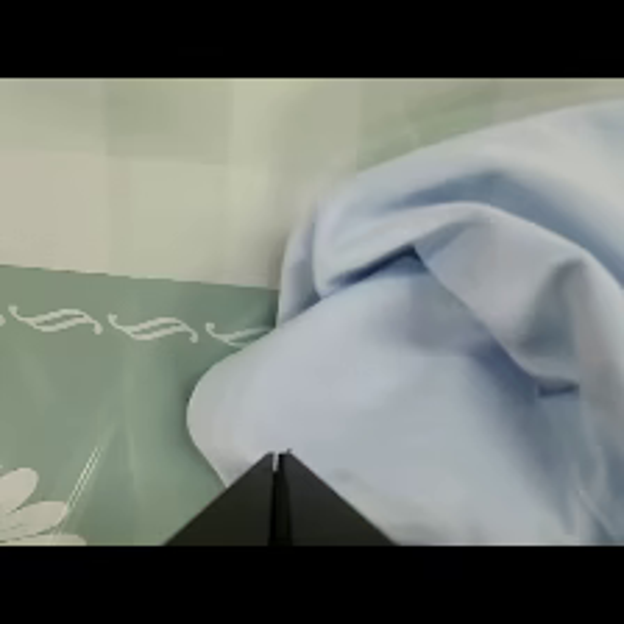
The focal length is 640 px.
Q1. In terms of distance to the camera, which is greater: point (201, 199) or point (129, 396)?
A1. point (129, 396)

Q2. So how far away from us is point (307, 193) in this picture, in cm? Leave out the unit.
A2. 22.4

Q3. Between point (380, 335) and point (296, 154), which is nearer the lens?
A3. point (296, 154)

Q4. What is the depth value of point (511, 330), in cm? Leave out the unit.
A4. 24.9

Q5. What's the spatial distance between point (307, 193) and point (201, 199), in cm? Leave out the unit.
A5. 3.7

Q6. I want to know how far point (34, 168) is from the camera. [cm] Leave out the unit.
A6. 22.2

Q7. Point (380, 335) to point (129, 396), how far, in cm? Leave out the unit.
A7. 10.7

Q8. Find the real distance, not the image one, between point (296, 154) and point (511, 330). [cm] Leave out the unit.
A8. 10.8

